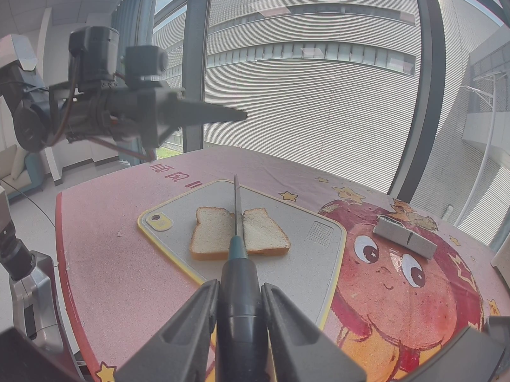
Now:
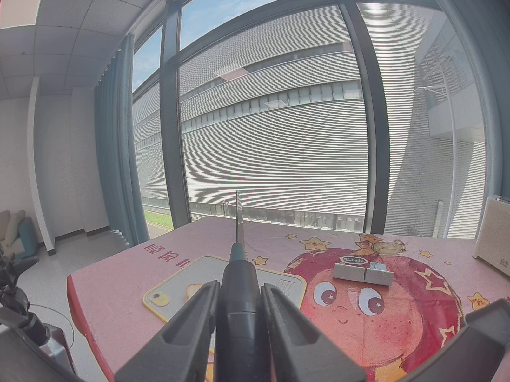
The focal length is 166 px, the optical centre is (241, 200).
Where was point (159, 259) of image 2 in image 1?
[166, 178]
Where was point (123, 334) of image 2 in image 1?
[105, 264]
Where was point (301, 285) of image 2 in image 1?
[340, 233]
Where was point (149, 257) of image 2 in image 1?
[154, 175]
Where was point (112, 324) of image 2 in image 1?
[94, 248]
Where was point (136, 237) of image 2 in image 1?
hidden
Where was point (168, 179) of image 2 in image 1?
hidden
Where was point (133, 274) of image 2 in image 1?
[132, 191]
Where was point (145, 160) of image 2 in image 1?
hidden
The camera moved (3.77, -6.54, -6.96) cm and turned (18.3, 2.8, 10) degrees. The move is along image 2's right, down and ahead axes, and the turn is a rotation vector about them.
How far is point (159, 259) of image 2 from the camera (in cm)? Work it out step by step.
Same point in image 1: (166, 178)
Lens distortion: too large to triangulate
Depth by eye ≈ 40.3 cm
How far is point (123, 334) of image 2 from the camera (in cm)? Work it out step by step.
Same point in image 1: (105, 264)
Lens distortion: too large to triangulate
Depth by eye ≈ 17.6 cm
